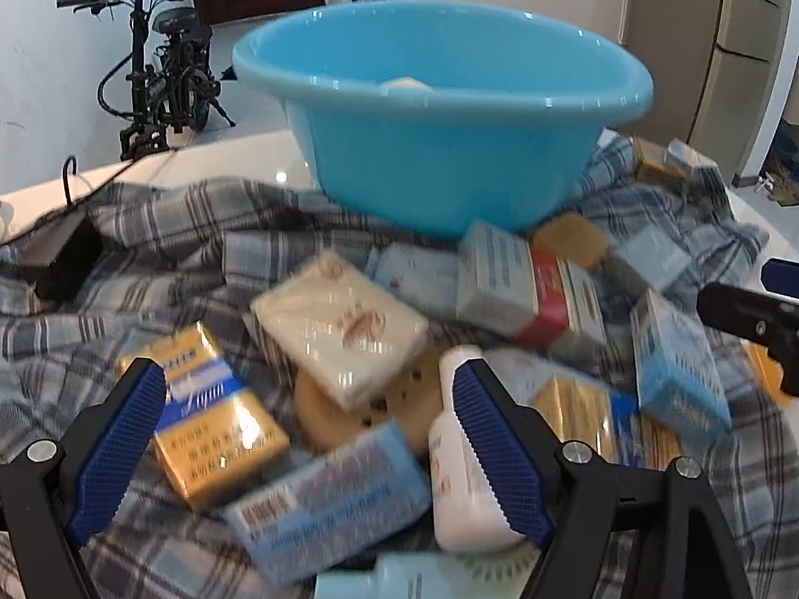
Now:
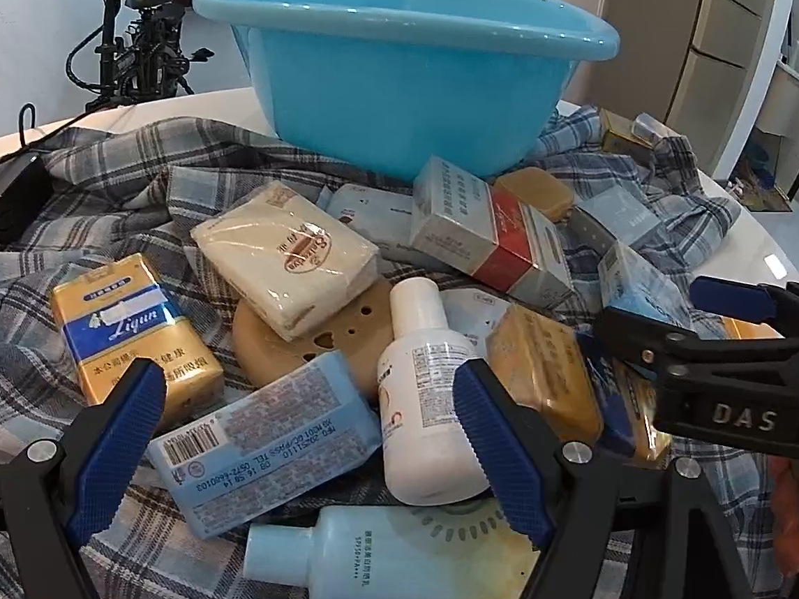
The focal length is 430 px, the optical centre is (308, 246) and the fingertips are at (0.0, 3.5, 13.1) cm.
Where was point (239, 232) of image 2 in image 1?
[297, 309]
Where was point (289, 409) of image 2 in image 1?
[351, 476]
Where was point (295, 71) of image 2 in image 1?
[339, 141]
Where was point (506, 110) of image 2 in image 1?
[542, 169]
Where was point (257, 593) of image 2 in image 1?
out of view
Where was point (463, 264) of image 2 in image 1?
[506, 330]
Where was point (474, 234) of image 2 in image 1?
[516, 305]
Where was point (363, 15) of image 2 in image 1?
[400, 98]
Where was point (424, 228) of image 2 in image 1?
[470, 302]
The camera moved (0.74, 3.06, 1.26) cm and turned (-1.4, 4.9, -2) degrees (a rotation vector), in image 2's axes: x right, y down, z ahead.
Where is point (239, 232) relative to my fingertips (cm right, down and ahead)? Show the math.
Same point in image 1: (297, 309)
Lens distortion: small
With the camera's turn undone = (297, 309) rotated by (1.4, -4.9, 2) degrees = (258, 298)
Shift in y = 298 - 232 = 66 px
Pixels from centre = 298 - 246 = 52 px
Depth = (focal length * move down - pixels from centre * move ahead) / shift = (430 * 3.06 - 52 * 1.26) / 66 = (1315.8 - 65.52) / 66 = 1250.28 / 66 = 18.9 cm
Right of the camera = (x - centre x) * depth / focal length = (239 - 308) * 18.9 / 430 = -3.0 cm
Down from the camera = (y - centre y) * depth / focal length = (232 - 246) * 18.9 / 430 = -0.6 cm
Offset = (right, down, depth) - fingertips = (-3.0, -0.6, 18.9) - (0.0, 3.5, 13.1) = (-3.0, -4.1, 5.8) cm
Between the fingers? no
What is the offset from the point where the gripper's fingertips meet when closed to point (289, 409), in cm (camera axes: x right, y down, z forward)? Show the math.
Same point in image 1: (351, 476)
Lens distortion: too large to triangulate
Depth: about 13.9 cm
Right of the camera: about -0.7 cm
Down from the camera: about 5.5 cm
Offset = (right, down, depth) - fingertips = (-0.7, 5.5, 13.9) - (0.0, 3.5, 13.1) = (-0.7, 2.0, 0.8) cm
Between the fingers? no
